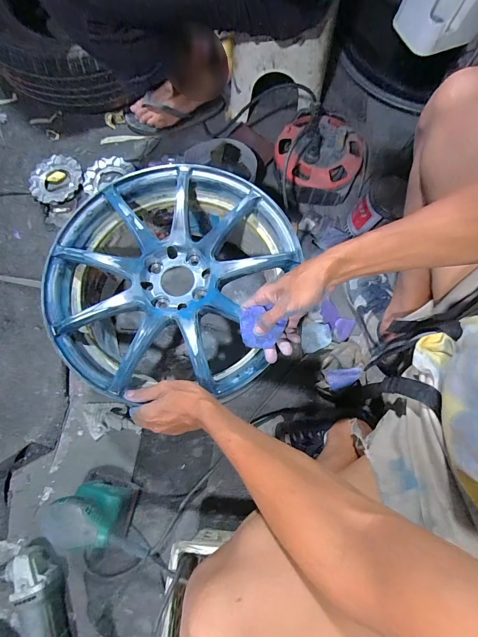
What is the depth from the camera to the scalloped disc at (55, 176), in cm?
78.2
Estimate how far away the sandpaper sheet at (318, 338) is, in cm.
67.7
